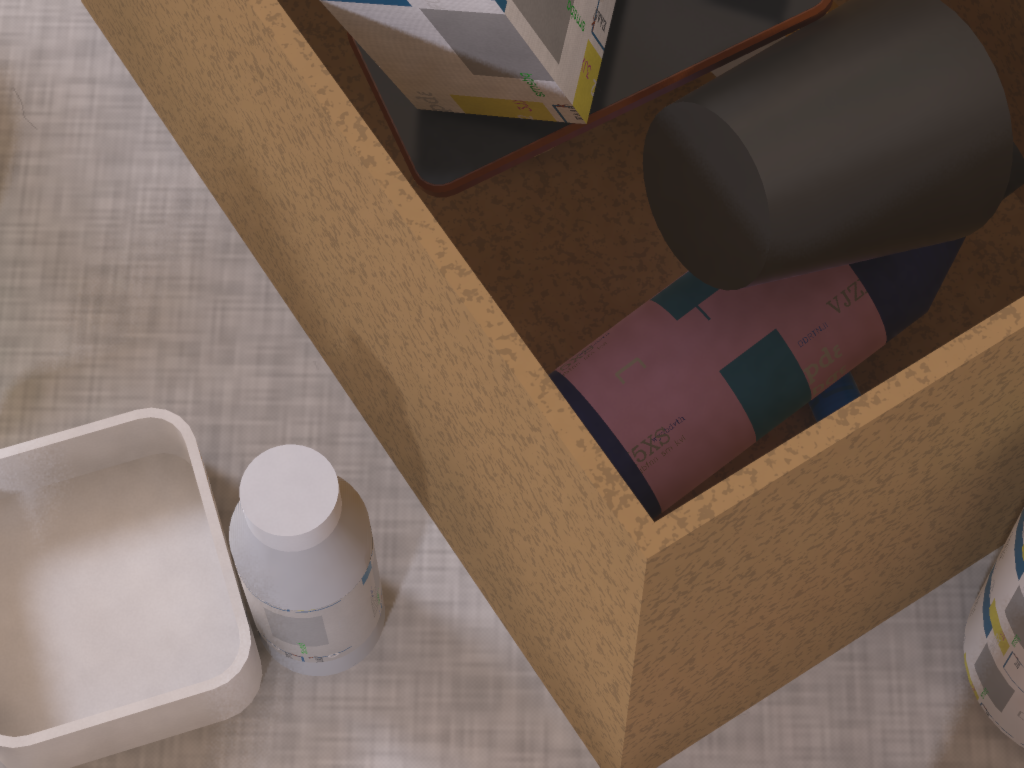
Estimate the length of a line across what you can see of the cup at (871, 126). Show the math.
Actual span ≈ 11.2 cm
Endpoints: (644, 179), (1005, 96)
Span in the image = √((1005 − 644)² + (179 − 96)²) = 370 px
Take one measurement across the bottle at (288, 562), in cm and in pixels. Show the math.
Actual span ≈ 4.3 cm
Endpoints: (238, 573), (373, 546)
Span in the image = √((373 − 238)² + (573 − 546)²) = 138 px
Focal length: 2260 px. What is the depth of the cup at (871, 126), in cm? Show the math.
Depth = focal length × actual span / span in the image = 2260 × 11.2 / 370 = 68.4 cm
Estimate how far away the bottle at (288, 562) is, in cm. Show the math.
Depth = focal length × actual span / span in the image = 2260 × 4.3 / 138 = 70.4 cm
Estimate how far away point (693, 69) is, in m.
0.700
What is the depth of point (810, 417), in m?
0.812
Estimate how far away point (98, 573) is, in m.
0.789
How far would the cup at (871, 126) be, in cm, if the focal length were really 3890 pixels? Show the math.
Depth = focal length × actual span / span in the image = 3890 × 11.2 / 370 = 117.8 cm
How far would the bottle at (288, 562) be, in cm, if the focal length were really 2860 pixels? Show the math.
Depth = focal length × actual span / span in the image = 2860 × 4.3 / 138 = 89.1 cm
